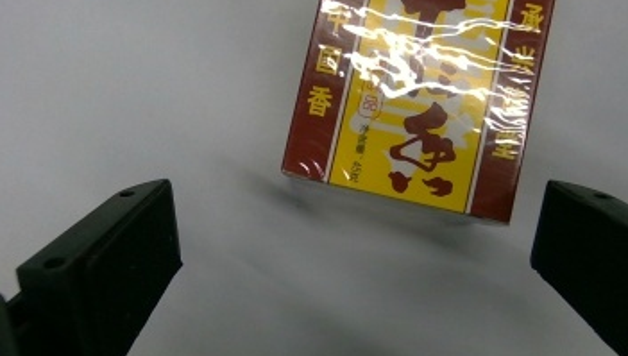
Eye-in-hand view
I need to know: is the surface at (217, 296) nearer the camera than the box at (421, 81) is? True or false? false
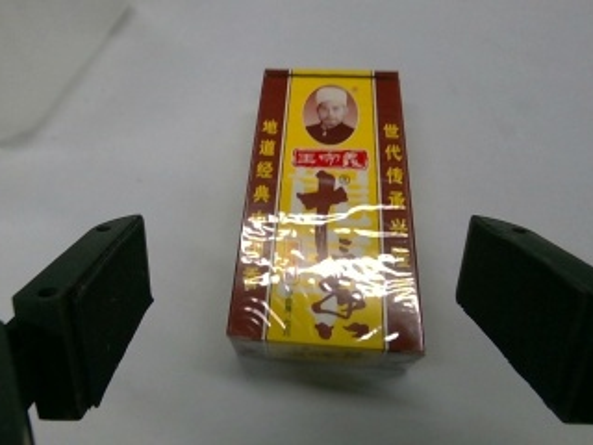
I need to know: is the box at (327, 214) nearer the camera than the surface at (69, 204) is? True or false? true
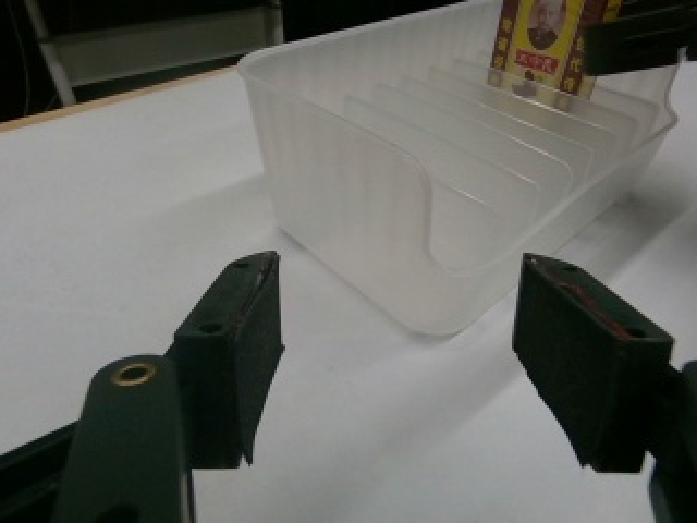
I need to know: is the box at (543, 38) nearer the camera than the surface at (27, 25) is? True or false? true
